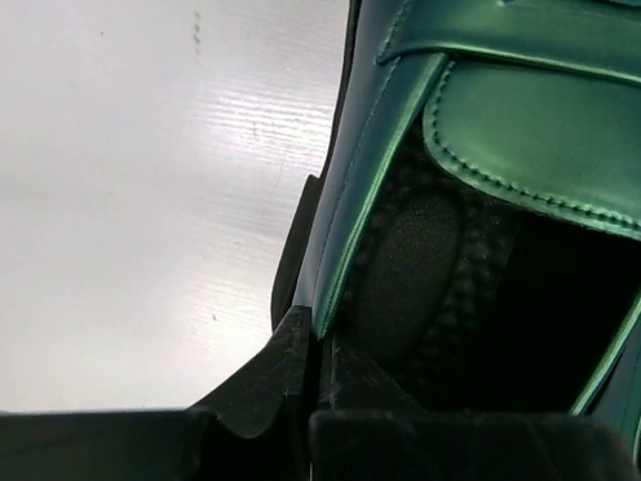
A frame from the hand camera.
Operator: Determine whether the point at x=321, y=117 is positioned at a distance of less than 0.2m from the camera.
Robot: No.
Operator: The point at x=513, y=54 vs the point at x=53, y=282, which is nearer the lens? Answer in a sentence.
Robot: The point at x=513, y=54 is closer to the camera.
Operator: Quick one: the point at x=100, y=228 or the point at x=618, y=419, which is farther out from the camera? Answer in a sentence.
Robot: The point at x=100, y=228, it's more distant.
